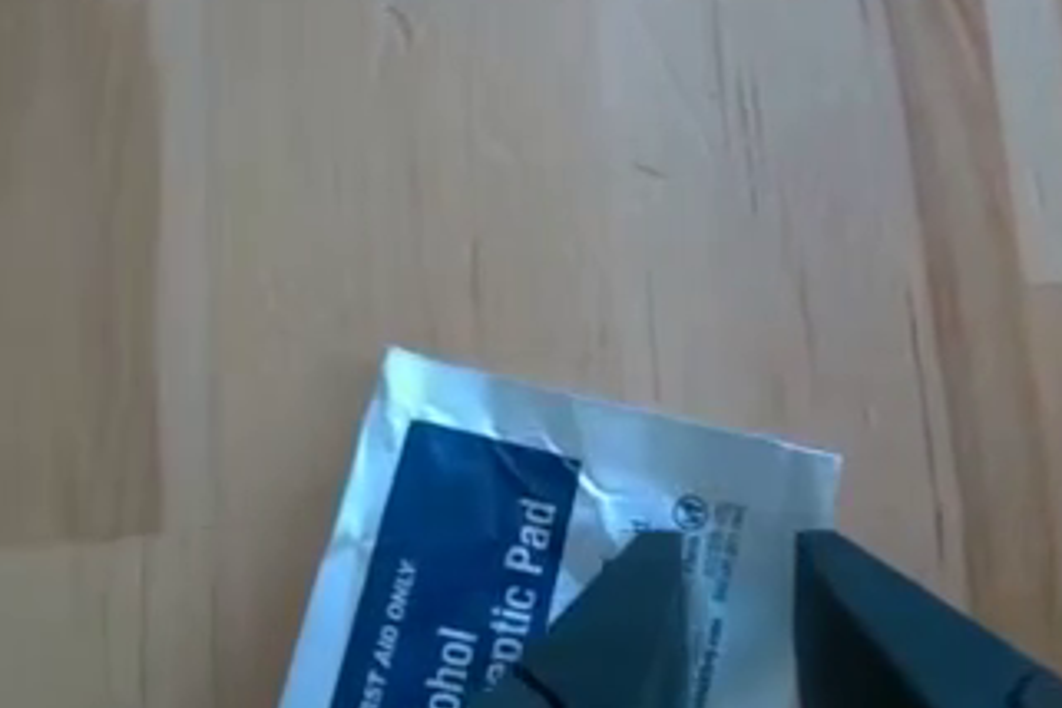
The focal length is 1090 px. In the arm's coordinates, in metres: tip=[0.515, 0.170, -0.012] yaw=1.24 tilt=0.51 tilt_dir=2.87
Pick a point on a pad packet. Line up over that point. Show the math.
Pad packet: pixel (454, 564)
Spot straight below the gripper: (741, 574)
Offset right in the image ≈ -0.027 m
Offset up in the image ≈ 0.001 m
Image right, in the arm's axes = (cos(yaw), sin(yaw)) = (cos(1.24), sin(1.24)) = (0.325, 0.946)
Image up, in the arm's axes = (-sin(yaw), cos(yaw)) = (-0.946, 0.325)
Move = offset right × image right + offset up × image up = -0.027 × (0.325, 0.946) + 0.001 × (-0.946, 0.325) = (-0.010, -0.025) m
Goal = tip + move = (0.515, 0.170) + (-0.010, -0.025) = (0.505, 0.145) m
Length of the move = √((-0.010)² + (-0.025)²) = 0.027 m
Lined up to begin with (within 0.02 m)? 0.027 ≥ 0.02, so no
